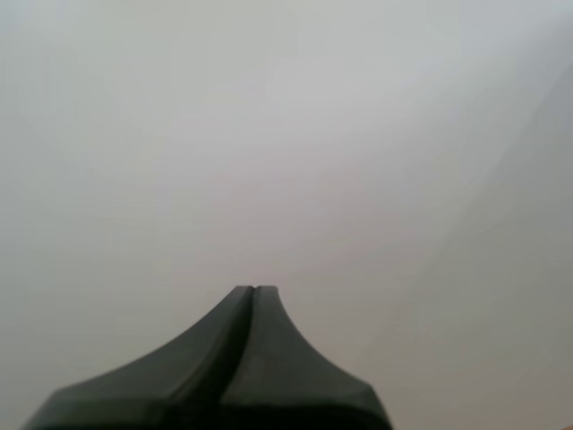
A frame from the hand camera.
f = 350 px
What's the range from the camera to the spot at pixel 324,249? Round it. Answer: 49 centimeters or so.
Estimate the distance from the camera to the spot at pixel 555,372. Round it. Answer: Roughly 53 centimeters.
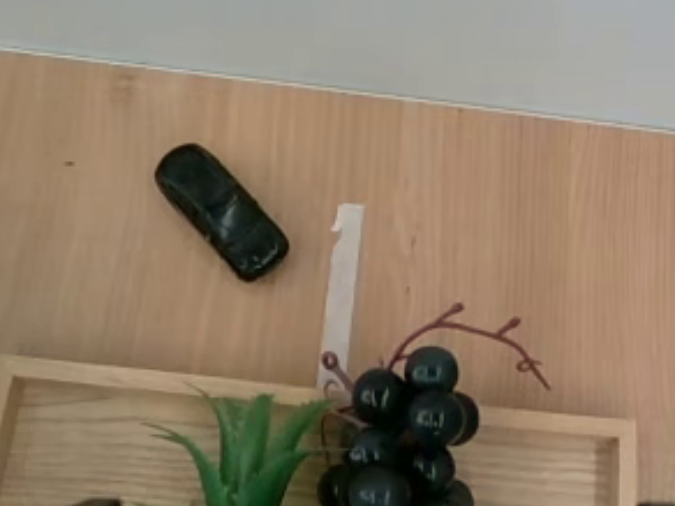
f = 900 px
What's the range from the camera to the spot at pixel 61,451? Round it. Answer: 38 centimeters or so.
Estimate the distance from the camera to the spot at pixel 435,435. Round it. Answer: Roughly 31 centimeters.
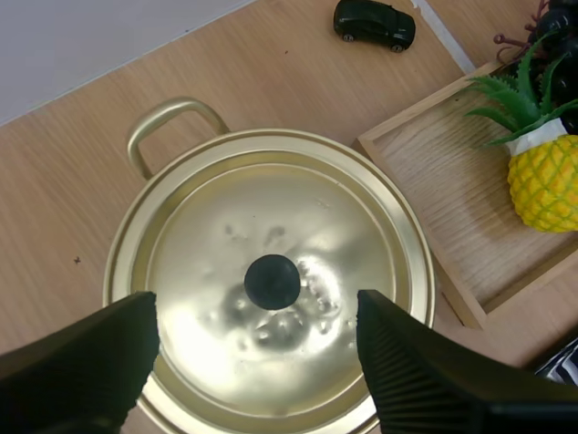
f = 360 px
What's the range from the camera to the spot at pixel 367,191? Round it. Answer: 20 centimeters or so.
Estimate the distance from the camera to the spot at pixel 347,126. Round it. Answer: Roughly 28 centimeters.
